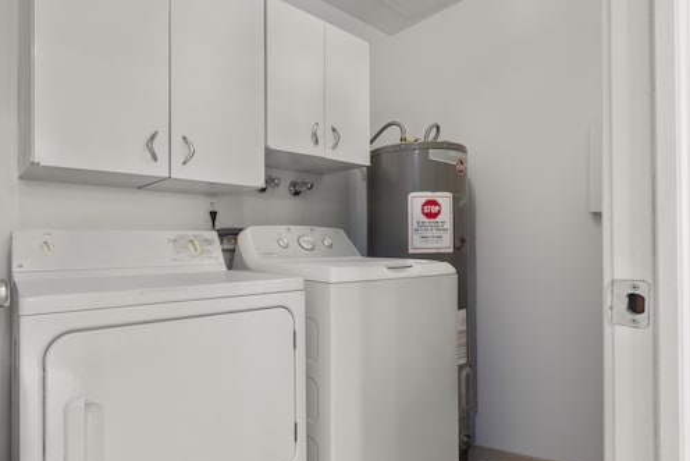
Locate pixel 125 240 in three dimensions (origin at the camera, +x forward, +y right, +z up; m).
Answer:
(1.74, -0.80, -0.04)

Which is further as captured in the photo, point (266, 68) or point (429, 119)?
point (429, 119)

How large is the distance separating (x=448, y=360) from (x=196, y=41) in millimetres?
1607

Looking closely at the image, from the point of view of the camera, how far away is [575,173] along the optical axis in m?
2.35

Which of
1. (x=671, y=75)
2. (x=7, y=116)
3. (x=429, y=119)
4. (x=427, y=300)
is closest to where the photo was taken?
(x=671, y=75)

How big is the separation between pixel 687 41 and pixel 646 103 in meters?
0.07

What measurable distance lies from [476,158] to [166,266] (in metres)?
1.70

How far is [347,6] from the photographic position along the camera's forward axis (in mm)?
2748

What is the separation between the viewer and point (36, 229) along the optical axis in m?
1.61

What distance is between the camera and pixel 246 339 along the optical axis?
145cm

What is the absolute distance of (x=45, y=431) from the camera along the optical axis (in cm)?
107

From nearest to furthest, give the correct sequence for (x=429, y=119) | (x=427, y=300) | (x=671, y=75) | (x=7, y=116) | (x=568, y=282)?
(x=671, y=75), (x=7, y=116), (x=427, y=300), (x=568, y=282), (x=429, y=119)

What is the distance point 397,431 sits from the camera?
183cm

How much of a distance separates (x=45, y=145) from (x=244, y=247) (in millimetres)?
838

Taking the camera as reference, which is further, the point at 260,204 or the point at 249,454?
the point at 260,204

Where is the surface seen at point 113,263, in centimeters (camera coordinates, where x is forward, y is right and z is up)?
(168, -82, -12)

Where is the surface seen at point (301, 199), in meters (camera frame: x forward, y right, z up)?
(2.61, -0.24, 0.16)

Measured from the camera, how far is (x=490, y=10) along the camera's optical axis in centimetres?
262

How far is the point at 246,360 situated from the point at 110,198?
0.90 m

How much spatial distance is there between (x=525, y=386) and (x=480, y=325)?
1.17 ft

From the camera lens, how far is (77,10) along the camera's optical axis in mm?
1456

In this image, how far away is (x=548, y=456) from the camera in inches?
93.2

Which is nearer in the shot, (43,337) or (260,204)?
(43,337)
